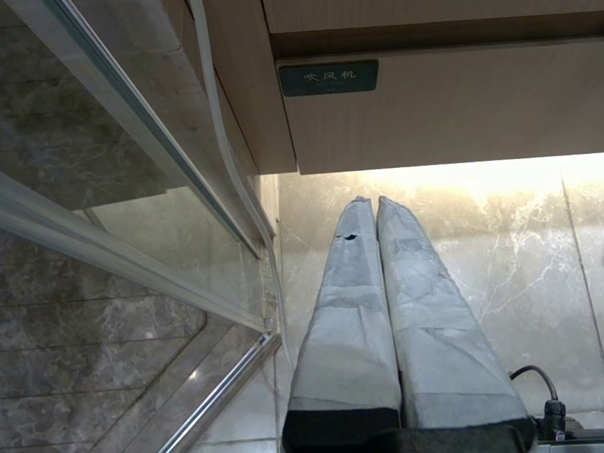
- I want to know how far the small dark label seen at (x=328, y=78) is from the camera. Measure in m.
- About 0.475 m from the camera.
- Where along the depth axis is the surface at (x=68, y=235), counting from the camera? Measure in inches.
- Close to 9.3 in.
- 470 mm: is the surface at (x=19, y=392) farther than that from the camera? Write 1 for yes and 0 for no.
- 1
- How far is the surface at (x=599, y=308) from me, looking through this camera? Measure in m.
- 0.809 m.
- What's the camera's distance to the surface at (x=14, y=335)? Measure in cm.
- Around 87.7 cm.
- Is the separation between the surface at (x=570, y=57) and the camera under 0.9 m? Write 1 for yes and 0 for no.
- 1
